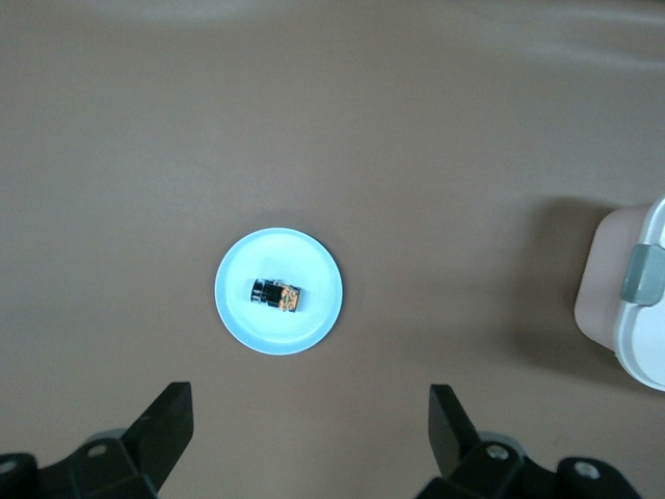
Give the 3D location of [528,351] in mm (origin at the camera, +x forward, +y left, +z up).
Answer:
(596, -287, -146)

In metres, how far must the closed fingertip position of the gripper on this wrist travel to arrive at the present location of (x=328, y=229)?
0.443

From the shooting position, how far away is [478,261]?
1.939ft

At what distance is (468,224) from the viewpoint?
0.588 meters

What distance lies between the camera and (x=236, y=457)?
62.2 centimetres

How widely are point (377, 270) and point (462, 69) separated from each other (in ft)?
1.035

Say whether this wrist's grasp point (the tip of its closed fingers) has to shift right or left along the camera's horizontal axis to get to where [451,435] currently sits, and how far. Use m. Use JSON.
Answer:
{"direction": "right", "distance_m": 0.045}

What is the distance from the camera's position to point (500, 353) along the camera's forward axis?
59.8 cm

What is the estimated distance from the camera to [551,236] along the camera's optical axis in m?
0.585

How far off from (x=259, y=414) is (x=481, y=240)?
0.425 m

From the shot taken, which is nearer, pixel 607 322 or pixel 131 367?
pixel 607 322

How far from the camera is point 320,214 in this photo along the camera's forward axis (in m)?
0.595

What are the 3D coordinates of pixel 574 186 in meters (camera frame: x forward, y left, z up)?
(0.579, -0.345, 0.098)

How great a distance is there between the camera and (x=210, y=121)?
0.593 m

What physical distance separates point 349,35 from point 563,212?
40.3 centimetres

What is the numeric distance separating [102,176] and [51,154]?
8.5 cm

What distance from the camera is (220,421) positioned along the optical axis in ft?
2.031

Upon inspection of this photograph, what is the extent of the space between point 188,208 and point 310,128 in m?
0.217

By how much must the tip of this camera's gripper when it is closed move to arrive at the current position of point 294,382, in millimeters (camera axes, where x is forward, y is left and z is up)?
(447, 52, -132)

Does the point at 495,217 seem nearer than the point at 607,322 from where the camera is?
No

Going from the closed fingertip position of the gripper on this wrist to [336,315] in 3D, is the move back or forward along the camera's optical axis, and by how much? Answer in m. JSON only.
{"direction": "forward", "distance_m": 0.420}

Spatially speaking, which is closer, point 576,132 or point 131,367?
point 576,132

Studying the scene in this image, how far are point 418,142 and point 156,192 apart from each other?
0.396 metres

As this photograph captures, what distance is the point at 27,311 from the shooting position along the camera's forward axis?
0.620 metres

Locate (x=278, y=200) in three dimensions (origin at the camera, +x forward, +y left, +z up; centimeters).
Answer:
(59.6, 8.4, 8.0)
